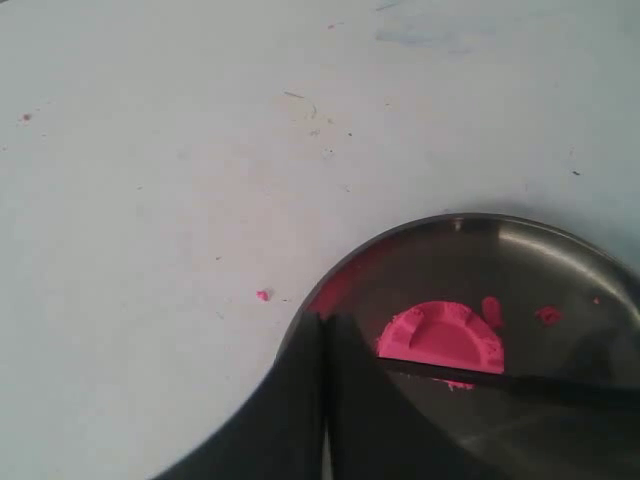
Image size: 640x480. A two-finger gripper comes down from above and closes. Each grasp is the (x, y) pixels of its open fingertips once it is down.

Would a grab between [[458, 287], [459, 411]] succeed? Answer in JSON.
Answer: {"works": true}

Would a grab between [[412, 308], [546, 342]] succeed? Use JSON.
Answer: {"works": false, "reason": "finger_hits_object"}

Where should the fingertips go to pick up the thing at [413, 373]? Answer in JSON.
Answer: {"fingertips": [[435, 292], [444, 402]]}

